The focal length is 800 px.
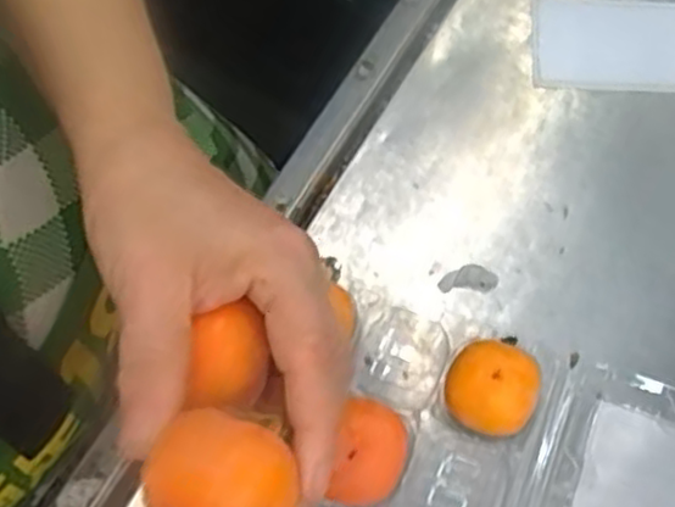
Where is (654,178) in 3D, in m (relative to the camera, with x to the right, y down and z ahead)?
(0.202, -0.047, 0.479)

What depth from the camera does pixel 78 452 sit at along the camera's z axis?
1.556 feet

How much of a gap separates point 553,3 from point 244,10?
61.5 centimetres

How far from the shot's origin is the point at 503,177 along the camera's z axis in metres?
0.485

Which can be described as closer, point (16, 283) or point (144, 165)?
point (144, 165)

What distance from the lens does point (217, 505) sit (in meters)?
0.249

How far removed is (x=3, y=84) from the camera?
35.5 cm

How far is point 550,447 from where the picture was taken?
42.7 cm

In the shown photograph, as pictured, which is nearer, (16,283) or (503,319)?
(16,283)

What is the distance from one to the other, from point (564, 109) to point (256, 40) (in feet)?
2.182

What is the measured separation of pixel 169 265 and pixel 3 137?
0.114 meters

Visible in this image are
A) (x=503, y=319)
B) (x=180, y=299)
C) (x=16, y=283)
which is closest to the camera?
(x=180, y=299)

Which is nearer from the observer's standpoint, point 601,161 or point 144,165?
point 144,165

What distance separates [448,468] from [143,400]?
8.75 inches

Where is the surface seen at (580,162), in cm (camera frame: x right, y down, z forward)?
(15.4, -5.7, 48.5)

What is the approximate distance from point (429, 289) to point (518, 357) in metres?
0.076

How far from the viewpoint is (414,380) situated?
1.513 ft

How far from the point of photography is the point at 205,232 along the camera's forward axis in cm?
28.0

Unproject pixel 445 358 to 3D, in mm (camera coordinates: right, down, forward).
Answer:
(62, 60, 455)

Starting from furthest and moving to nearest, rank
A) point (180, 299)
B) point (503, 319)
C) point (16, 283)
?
point (503, 319) → point (16, 283) → point (180, 299)

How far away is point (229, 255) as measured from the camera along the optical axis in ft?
0.917

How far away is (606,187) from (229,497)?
0.325 metres

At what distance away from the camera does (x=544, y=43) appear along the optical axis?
0.511 m
